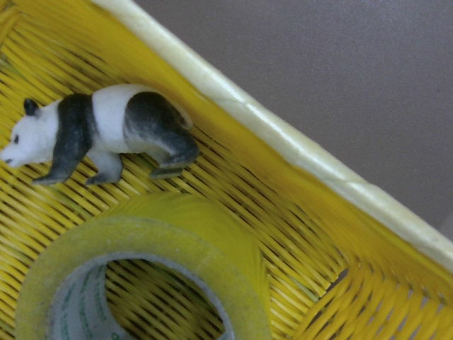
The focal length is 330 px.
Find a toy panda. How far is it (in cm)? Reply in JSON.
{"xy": [123, 118], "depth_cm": 14.3}
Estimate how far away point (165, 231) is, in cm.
12.8
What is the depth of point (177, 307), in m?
0.187
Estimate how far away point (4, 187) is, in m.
0.179
